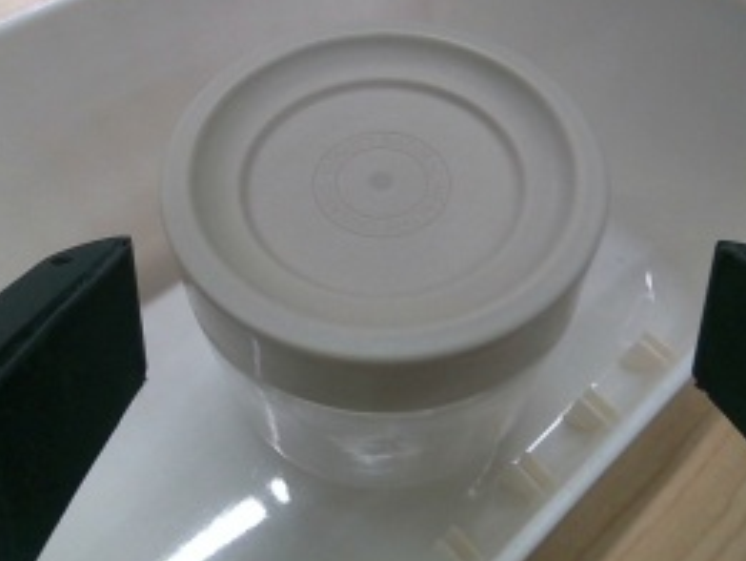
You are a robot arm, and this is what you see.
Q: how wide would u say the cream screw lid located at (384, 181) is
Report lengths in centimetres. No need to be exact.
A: About 7 cm
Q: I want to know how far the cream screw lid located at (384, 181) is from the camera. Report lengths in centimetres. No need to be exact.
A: About 11 cm
